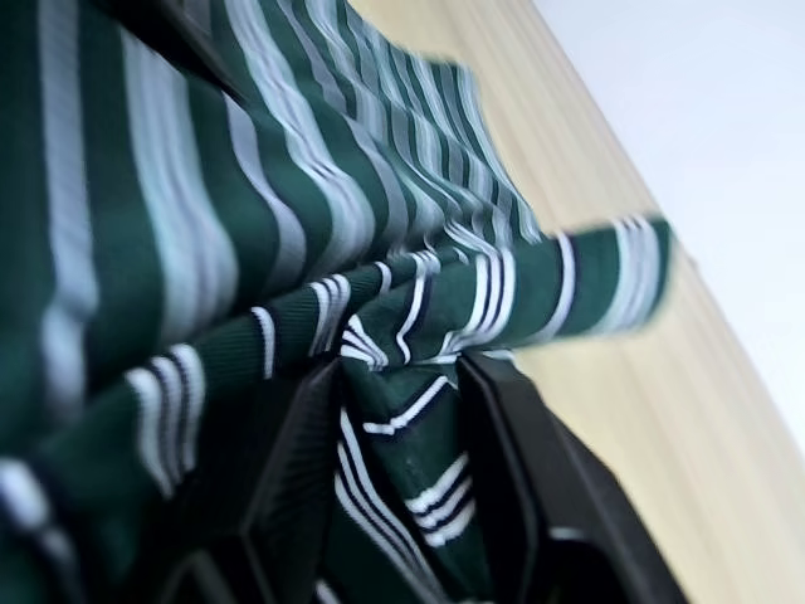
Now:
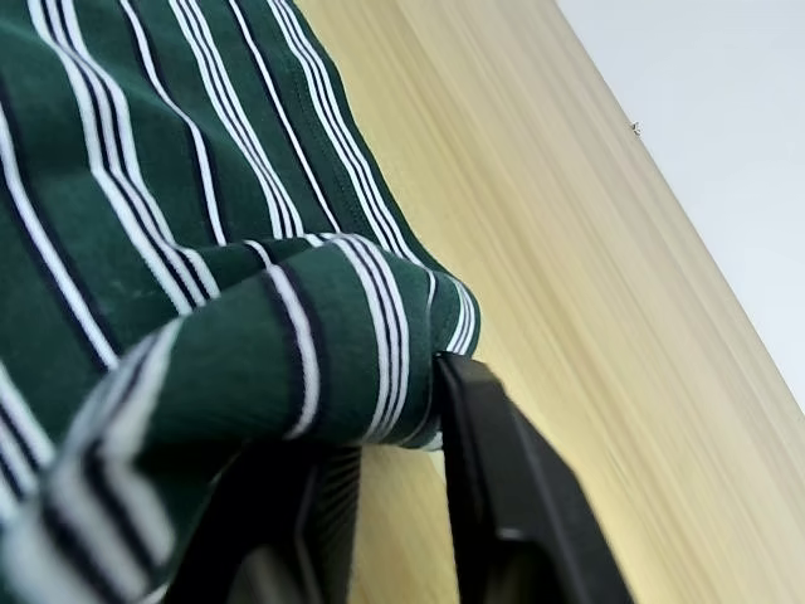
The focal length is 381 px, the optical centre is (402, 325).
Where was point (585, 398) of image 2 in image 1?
[693, 535]
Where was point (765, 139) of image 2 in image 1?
out of view
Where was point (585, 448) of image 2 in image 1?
[697, 587]
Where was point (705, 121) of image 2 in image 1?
[766, 263]
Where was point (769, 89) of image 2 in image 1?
out of view
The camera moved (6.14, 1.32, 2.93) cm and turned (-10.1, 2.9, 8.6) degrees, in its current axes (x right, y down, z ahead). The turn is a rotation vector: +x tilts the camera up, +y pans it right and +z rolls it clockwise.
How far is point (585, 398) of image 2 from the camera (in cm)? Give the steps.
Match in image 1: (693, 535)
Lens distortion: small
Without the rotation = (693, 535) rotated by (10.1, -2.9, -8.6) degrees = (666, 410)
Disparity in x = 666 - 585 = 81 px
Pixels from centre = 666 - 402 = 264 px
Depth = (focal length * move right - pixels from centre * move ahead) / disparity = (381 * 6.14 - 264 * 2.93) / 81 = (2339.34 - 773.52) / 81 = 1565.82 / 81 = 19.3 cm
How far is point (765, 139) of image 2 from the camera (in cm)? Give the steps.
Match in image 1: out of view, so can't triangulate
Estimated depth ~ 44.9 cm
